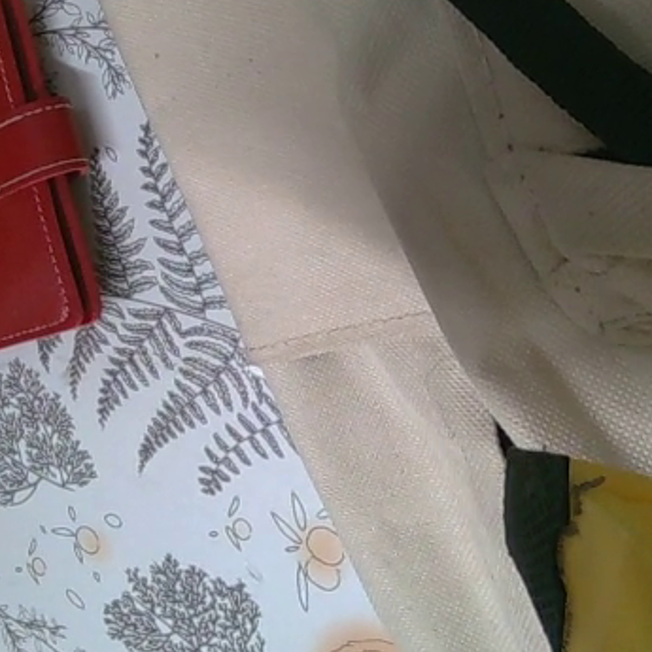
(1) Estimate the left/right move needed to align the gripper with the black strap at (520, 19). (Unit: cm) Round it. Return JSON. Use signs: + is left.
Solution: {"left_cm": -4}
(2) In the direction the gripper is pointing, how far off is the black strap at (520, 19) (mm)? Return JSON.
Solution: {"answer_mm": 27}
